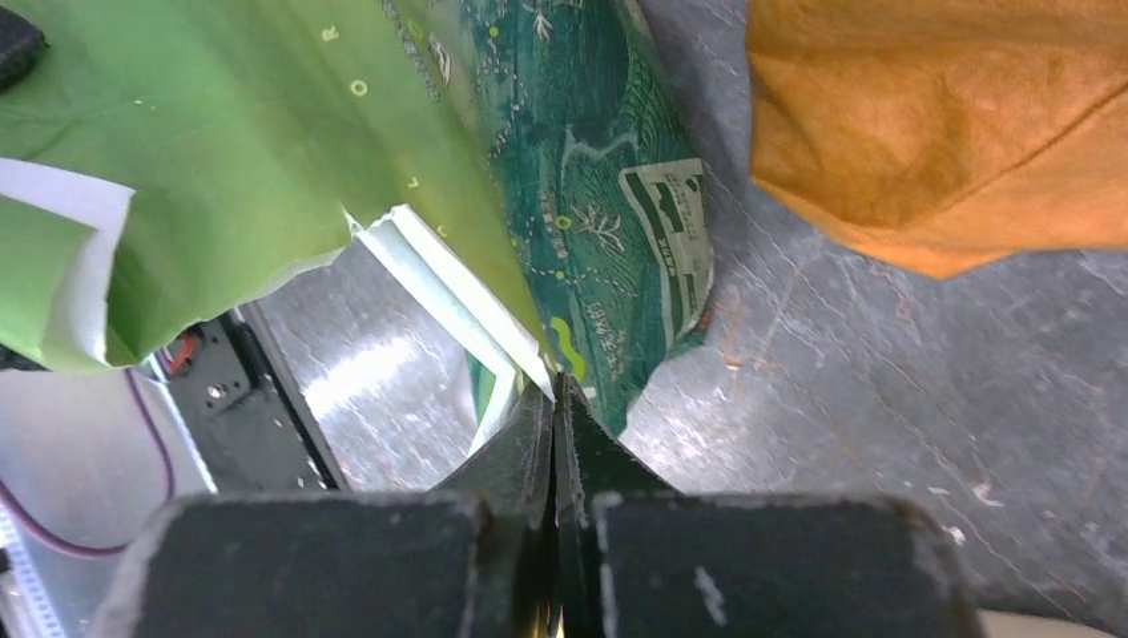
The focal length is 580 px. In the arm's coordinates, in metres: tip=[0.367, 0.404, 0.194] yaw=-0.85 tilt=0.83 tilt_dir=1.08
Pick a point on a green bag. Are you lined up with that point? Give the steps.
Green bag: at (585, 198)
Going straight down, the gripper lands at: (673, 314)
Gap right in the image ≈ -0.006 m
Gap up in the image ≈ 0.052 m
Image right, in the arm's axes = (cos(yaw), sin(yaw)) = (cos(-0.85), sin(-0.85)) = (0.660, -0.751)
Image up, in the arm's axes = (-sin(yaw), cos(yaw)) = (0.751, 0.660)
Move = gap right · image right + gap up · image up = -0.006 · (0.660, -0.751) + 0.052 · (0.751, 0.660) = (0.035, 0.039) m
New position = tip + move = (0.367, 0.404) + (0.035, 0.039) = (0.402, 0.443) m
Length of the move = √(0.035² + 0.039²) = 0.052 m
Lined up (within 0.02 m)? 0.052 ≥ 0.02, so no
